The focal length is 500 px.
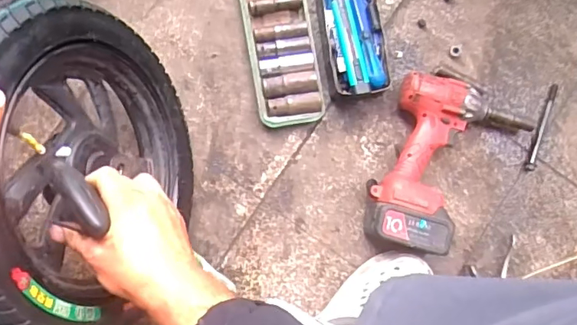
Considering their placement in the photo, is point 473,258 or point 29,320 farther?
point 473,258

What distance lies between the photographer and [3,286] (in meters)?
0.412

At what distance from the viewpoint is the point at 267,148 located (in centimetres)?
74.6

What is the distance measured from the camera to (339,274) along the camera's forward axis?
73.8cm

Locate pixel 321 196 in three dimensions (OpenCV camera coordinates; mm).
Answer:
(49, 50, 747)

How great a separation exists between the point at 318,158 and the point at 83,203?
39.3 centimetres

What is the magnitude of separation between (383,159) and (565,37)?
35.5 cm

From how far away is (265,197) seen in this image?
739 millimetres

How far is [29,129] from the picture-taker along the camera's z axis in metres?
0.725

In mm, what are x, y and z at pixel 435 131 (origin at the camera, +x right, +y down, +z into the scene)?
(211, -45, 724)

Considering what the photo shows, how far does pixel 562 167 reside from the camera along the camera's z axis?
78.1cm

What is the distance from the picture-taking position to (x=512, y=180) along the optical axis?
772mm

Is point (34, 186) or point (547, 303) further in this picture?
point (34, 186)

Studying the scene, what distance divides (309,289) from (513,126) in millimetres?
382

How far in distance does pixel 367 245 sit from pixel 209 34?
392 millimetres

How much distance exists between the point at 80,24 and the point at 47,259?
0.238m

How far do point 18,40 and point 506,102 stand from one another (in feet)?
2.194

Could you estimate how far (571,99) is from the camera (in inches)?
31.11

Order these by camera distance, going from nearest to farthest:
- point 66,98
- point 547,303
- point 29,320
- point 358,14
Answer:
point 547,303 < point 29,320 < point 66,98 < point 358,14

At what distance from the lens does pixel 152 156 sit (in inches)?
25.91

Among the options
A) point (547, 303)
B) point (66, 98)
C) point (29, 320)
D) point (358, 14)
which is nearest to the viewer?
point (547, 303)

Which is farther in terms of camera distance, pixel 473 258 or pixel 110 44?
pixel 473 258

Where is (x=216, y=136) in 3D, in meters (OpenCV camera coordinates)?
(-0.106, -0.039, 0.742)
